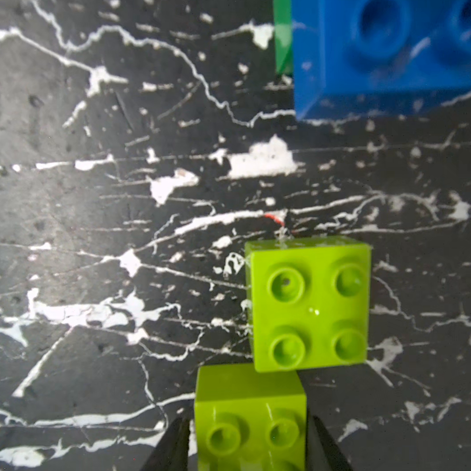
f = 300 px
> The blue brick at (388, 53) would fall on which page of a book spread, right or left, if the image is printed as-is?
right
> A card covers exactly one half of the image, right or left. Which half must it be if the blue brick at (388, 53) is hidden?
right
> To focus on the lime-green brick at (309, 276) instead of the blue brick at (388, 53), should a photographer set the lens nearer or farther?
farther
